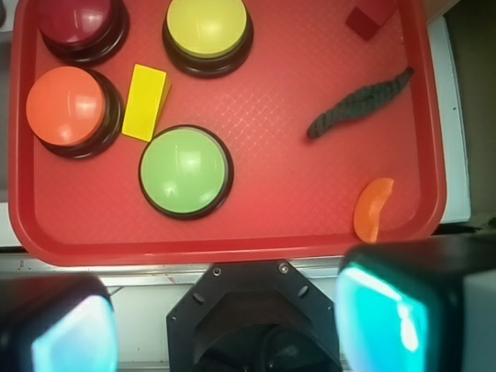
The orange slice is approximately 2.4cm in width.
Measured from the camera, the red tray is 28.7cm away.
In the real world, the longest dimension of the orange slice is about 6.1cm.
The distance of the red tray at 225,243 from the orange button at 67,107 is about 18.9cm.
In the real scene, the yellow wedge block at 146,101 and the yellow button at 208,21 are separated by 9.4cm, point to point.
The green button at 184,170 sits 25.8cm from the camera.
